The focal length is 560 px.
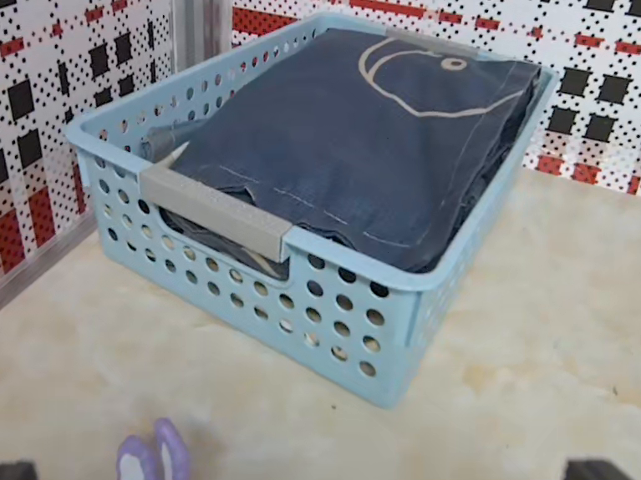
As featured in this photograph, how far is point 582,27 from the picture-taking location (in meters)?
0.439

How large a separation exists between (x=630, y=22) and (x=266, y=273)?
35.3 centimetres

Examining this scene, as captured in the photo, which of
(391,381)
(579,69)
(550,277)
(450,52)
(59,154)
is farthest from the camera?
(579,69)

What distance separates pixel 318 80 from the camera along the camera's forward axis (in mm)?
373

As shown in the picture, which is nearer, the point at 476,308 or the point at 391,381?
the point at 391,381

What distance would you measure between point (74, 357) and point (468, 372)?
197 mm

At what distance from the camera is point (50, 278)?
1.042ft

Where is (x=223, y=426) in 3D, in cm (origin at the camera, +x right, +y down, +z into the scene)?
(-4.4, 7.7, 26.1)

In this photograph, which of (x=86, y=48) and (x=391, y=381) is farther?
(x=86, y=48)

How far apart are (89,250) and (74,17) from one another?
0.508 feet

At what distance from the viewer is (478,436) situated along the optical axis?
27.2 centimetres

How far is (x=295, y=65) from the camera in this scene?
15.49 inches

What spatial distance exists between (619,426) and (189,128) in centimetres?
28.0

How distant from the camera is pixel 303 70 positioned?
38.6 cm

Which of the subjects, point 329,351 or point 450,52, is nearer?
point 329,351

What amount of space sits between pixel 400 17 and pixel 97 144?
0.997 feet

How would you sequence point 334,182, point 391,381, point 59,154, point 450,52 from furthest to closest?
1. point 450,52
2. point 59,154
3. point 334,182
4. point 391,381

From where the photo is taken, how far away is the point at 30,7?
33.0cm

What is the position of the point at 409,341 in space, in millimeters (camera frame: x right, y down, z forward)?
(36, 38, 241)

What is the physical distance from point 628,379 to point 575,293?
0.199 feet

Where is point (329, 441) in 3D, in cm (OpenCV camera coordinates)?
(0.3, 8.2, 26.1)

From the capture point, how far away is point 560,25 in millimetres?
442

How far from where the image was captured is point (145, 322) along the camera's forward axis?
11.87 inches
